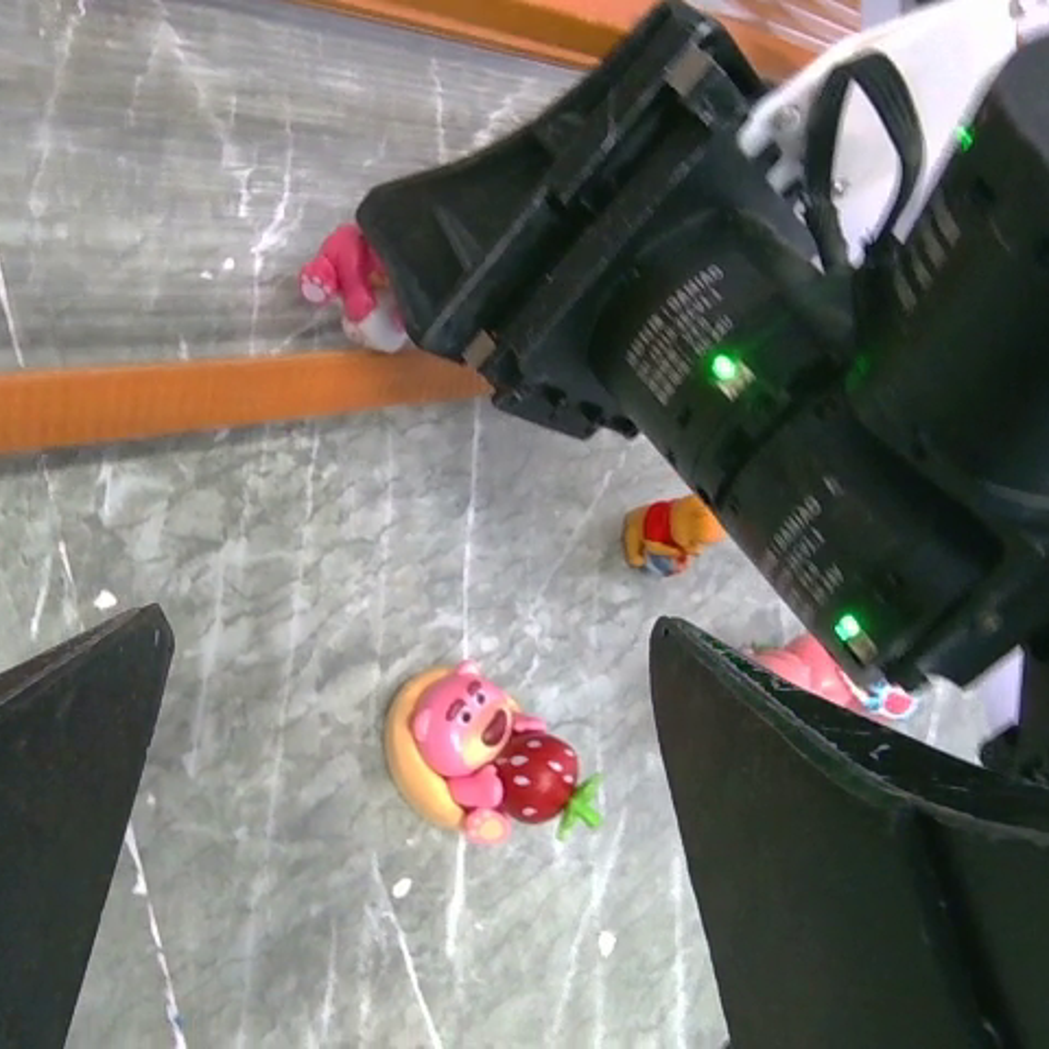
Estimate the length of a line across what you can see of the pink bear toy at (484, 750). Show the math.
Physical span ≈ 4.2 cm
Opposite edges: (440, 775), (541, 719)
Span in the image = √((541 − 440)² + (775 − 719)²) = 115 px
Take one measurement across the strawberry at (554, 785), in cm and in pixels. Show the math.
Physical span ≈ 3.1 cm
Opposite edges: (503, 785), (597, 785)
Span in the image = 597 − 503 = 94 px
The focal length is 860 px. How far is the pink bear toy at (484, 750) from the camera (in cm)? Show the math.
Distance from the camera = focal length × physical span ÷ span in the image = 860 × 4.2 ÷ 115 = 31.4 cm
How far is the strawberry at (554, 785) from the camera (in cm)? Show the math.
Distance from the camera = focal length × physical span ÷ span in the image = 860 × 3.1 ÷ 94 = 28.4 cm
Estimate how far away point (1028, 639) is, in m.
0.177
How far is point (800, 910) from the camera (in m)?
0.085
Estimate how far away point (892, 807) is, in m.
0.069
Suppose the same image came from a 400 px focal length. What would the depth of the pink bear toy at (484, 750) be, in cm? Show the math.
Distance from the camera = focal length × physical span ÷ span in the image = 400 × 4.2 ÷ 115 = 14.6 cm
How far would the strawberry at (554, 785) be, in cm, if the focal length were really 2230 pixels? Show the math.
Distance from the camera = focal length × physical span ÷ span in the image = 2230 × 3.1 ÷ 94 = 73.5 cm
